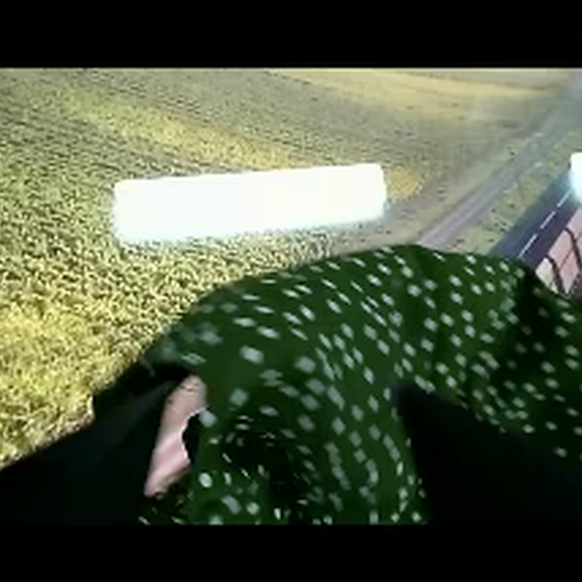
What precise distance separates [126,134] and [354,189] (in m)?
0.157

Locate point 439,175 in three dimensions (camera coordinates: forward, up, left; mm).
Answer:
(482, 84, -108)

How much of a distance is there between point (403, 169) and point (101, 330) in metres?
0.239

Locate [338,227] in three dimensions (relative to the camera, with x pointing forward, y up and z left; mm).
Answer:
(446, 43, -32)

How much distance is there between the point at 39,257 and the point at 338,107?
23.0 cm

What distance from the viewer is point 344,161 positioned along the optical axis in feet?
1.506

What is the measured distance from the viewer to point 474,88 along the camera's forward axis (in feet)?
1.689

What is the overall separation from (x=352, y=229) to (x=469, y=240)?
0.092m

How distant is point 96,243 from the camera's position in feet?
1.298

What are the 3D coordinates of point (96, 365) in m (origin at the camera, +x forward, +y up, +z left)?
(0.380, -0.044, 0.115)

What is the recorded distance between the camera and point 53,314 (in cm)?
37.9

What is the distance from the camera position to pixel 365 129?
47.1cm

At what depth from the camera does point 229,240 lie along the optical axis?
0.420 metres

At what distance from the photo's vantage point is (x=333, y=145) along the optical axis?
45.9cm

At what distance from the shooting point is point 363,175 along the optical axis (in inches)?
18.15

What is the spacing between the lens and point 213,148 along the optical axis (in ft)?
1.420

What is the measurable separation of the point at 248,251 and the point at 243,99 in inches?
4.32

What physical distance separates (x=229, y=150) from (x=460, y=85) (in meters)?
0.197
